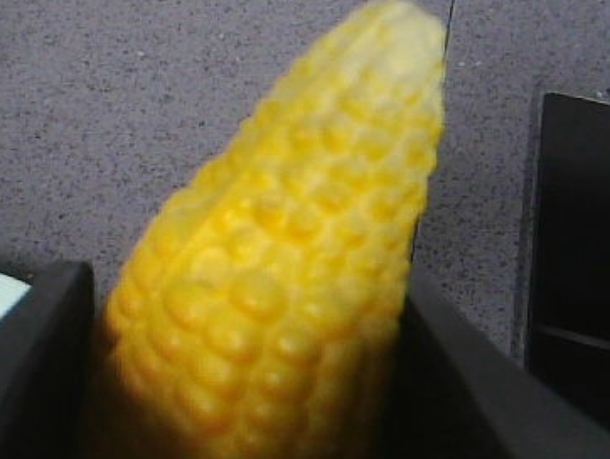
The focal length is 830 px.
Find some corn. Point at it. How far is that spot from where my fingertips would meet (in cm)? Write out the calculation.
Where the fingertips would meet: at (234, 325), depth ≈ 12.0 cm
Corn: at (245, 353), depth ≈ 9.4 cm
Forward = object depth - fingertip depth = 9.4 - 12.0 = -2.6 cm
Right of the fingertips ≈ 0.1 cm
Down from the fingertips ≈ -0.4 cm
Distance = √(forward² + right² + down²) = √((-2.6)² + 0.1² + (-0.4)²) = 2.6 cm
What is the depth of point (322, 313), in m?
0.10
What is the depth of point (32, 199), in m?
0.46
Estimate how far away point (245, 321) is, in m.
0.10
